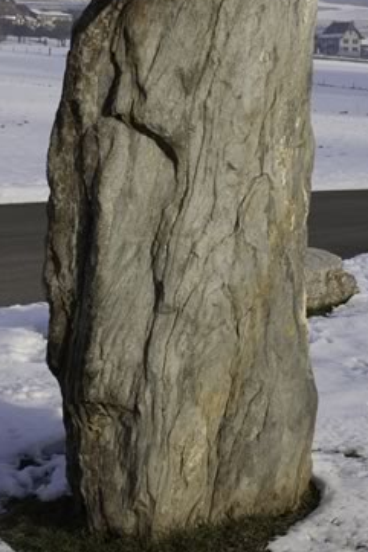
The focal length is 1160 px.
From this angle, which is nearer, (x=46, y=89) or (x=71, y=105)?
(x=71, y=105)

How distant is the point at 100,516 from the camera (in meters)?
5.41

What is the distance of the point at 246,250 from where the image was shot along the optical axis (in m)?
5.29

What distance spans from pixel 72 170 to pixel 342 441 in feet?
8.65

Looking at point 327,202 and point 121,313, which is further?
point 327,202

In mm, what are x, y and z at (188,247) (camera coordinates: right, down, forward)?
(20, -126, 5161)

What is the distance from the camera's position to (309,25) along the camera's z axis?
214 inches

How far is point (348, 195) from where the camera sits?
20351mm

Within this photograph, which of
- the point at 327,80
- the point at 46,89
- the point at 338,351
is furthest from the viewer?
the point at 327,80

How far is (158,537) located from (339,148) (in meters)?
26.8

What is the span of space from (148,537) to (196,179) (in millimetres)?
1665

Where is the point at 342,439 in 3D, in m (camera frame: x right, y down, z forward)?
(0.95, 0.98, 6.93)

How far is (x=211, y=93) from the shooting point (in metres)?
5.12

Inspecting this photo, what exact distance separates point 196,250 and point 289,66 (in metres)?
0.97

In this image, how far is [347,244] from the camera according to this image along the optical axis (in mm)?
14975

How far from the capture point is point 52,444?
6856mm

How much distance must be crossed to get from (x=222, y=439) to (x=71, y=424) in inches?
28.1

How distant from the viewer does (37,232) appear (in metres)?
14.9

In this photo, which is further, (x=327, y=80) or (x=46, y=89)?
(x=327, y=80)

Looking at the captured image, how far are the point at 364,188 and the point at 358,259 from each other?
8744mm

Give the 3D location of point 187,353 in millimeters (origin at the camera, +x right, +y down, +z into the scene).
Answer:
(14, 347, 5245)

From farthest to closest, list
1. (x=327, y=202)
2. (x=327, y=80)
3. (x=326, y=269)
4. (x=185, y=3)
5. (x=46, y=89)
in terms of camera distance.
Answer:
(x=327, y=80)
(x=46, y=89)
(x=327, y=202)
(x=326, y=269)
(x=185, y=3)

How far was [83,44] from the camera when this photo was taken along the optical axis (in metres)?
5.16
